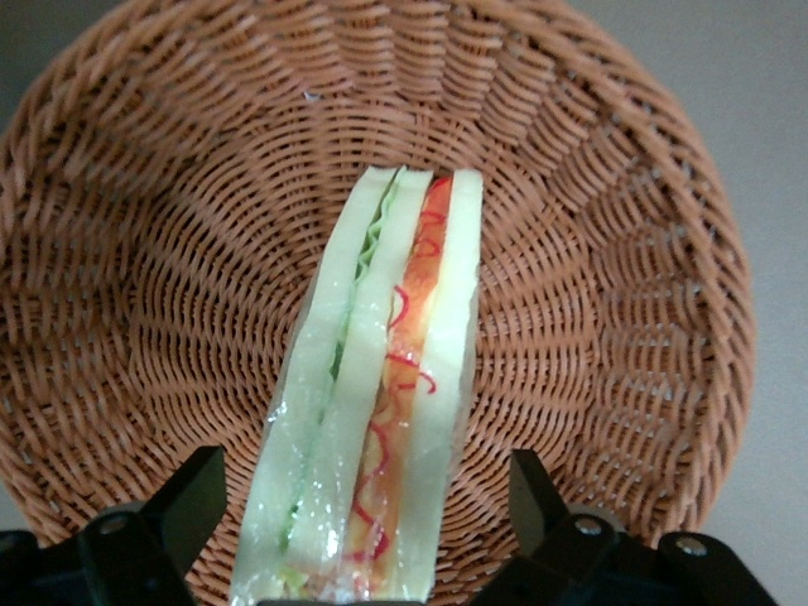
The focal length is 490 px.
In the gripper frame, the vertical correction needed to align with the sandwich at pixel (379, 404) is 1.2 inches up.
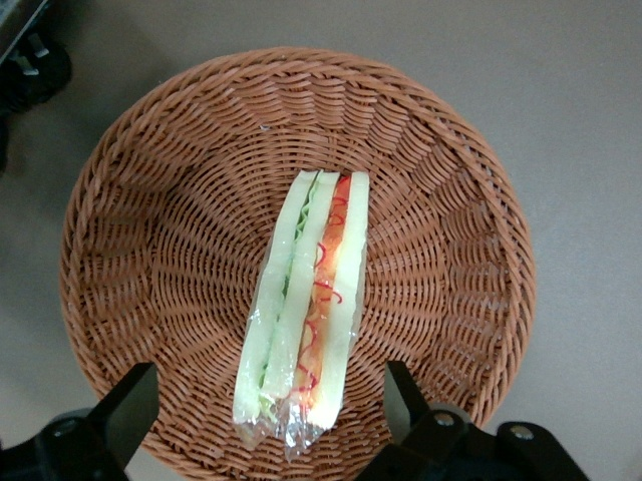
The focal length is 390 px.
In the gripper frame, the vertical correction needed to align with the sandwich is 0.9 inches up.
